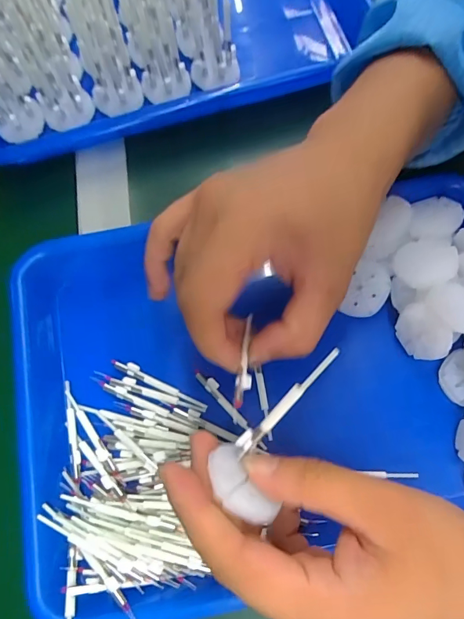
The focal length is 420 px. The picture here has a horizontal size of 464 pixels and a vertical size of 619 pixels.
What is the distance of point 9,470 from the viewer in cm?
73.0

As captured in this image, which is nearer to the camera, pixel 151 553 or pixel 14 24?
pixel 151 553

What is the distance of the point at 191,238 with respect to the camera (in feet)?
0.718

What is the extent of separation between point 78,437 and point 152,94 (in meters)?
0.277

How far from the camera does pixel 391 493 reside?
6.16 inches

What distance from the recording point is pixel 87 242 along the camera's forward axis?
309mm

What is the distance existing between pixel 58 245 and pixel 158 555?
0.694 feet

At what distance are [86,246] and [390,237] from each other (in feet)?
0.676

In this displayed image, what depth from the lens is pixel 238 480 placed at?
167 millimetres

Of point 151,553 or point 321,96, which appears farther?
point 321,96

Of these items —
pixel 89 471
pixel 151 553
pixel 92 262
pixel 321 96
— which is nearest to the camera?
pixel 151 553

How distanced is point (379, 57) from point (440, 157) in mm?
76

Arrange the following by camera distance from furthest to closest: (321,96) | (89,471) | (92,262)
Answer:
(321,96), (92,262), (89,471)

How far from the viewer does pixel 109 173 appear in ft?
1.237

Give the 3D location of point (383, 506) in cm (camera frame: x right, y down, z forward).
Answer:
(6.2, 8.2, 15.1)

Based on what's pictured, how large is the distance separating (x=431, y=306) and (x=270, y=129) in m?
0.217

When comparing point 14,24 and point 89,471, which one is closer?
point 89,471

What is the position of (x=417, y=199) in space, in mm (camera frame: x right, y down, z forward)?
(133, -68, 310)

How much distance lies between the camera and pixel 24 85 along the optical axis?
392 mm

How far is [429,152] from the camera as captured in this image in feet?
1.007

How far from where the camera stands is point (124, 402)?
27.2 centimetres

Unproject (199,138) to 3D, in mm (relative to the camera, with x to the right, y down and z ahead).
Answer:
(-23, -127, 387)

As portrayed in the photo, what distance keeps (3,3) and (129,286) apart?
0.250 m
